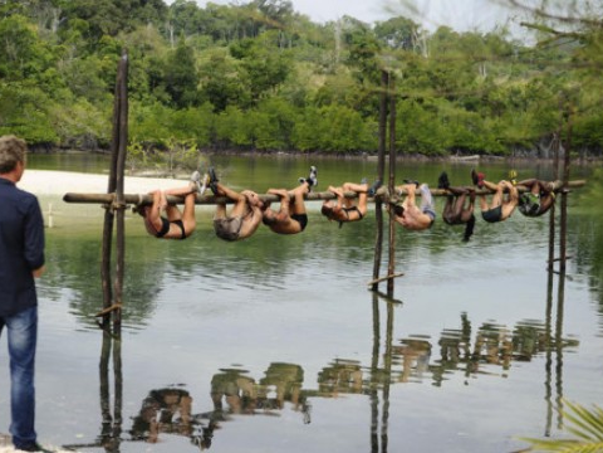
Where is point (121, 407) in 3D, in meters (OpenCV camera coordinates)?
(-1.70, 1.70, 9.72)

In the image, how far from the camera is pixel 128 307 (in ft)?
49.1

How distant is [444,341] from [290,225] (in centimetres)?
256

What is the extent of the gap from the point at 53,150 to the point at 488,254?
60.3 meters

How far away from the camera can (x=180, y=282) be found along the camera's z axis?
17.4 m

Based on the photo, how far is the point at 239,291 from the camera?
660 inches

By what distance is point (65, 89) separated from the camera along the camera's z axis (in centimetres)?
7696

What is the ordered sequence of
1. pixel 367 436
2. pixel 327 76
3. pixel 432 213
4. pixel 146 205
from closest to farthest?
pixel 327 76 < pixel 367 436 < pixel 146 205 < pixel 432 213

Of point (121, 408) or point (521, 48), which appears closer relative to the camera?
point (521, 48)

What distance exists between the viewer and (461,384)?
36.2 ft

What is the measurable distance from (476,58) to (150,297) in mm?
12171

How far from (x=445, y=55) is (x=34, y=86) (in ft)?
245

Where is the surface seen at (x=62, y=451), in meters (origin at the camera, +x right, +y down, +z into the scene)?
(-1.64, 1.53, 7.05)

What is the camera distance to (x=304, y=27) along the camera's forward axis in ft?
14.0

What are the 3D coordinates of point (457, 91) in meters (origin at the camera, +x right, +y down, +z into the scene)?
(0.64, -0.56, 4.29)

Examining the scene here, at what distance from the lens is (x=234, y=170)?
60.3m

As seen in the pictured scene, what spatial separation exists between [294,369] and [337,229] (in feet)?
52.6

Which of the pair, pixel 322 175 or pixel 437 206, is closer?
pixel 437 206

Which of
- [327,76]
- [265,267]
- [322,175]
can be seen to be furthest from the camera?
[322,175]

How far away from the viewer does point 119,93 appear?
497 inches

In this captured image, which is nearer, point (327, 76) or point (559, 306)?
point (327, 76)

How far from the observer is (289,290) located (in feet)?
56.3

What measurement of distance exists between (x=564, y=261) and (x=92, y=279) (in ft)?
28.9
